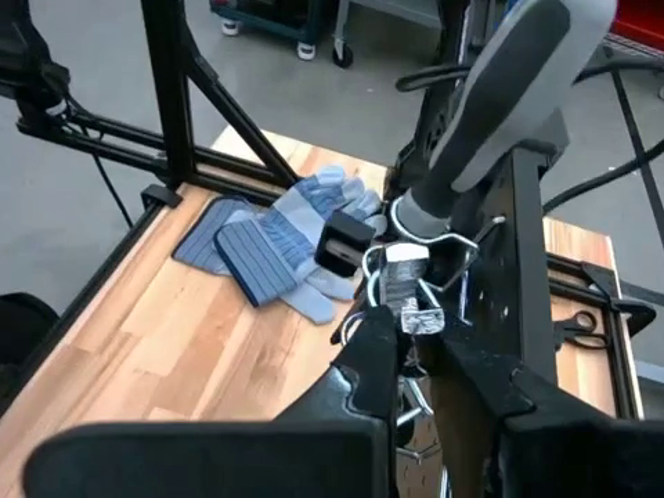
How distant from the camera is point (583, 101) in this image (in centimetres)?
218.3

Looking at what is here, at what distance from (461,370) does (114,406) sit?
498 mm

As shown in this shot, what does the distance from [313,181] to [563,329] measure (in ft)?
1.320

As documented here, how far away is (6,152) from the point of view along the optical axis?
157.1 centimetres

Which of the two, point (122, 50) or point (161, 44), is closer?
point (161, 44)

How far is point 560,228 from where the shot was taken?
0.696 m

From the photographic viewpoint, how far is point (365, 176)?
0.684 meters

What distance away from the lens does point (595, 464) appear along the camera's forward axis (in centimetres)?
3.5

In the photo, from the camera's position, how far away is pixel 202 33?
206.3 centimetres

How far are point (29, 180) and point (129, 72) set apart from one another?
621 millimetres

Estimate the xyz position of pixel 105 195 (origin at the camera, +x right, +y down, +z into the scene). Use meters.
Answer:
(-0.745, -0.176, 1.534)

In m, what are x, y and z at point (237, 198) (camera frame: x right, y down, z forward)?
(-0.129, -0.070, 0.629)

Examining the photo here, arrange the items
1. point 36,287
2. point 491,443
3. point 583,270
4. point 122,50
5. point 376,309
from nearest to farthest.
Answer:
point 491,443 < point 376,309 < point 583,270 < point 36,287 < point 122,50

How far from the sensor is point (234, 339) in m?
0.535

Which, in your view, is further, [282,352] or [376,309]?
[282,352]

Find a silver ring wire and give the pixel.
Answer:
[375,259]

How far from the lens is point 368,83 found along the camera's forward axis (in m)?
2.041

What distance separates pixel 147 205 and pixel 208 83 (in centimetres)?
18.8

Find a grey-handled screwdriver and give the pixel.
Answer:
(511, 75)
